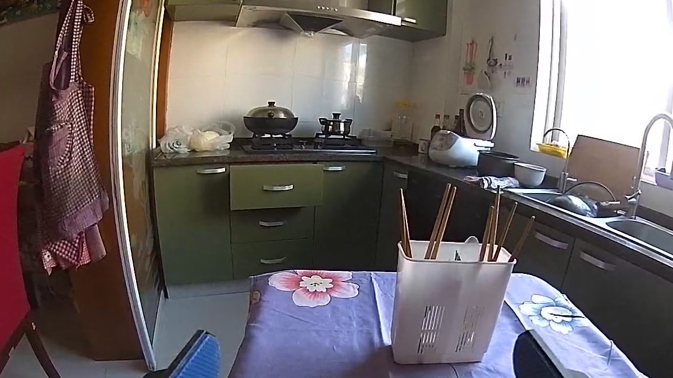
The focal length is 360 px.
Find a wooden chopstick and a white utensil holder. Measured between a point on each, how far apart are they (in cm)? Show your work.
Wooden chopstick: at (438, 225), depth: about 45.0 cm
White utensil holder: at (448, 302), depth: about 42.2 cm
Difference across the image: about 9.3 cm
Depth difference = 45.0 - 42.2 = 2.8 cm
Distance = sqrt(difference across the image^2 + depth difference^2) = sqrt(9.3^2 + 2.8^2) = 9.7 cm
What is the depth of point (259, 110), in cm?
187.3
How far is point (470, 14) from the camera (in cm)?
193.6
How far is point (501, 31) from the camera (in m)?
1.751
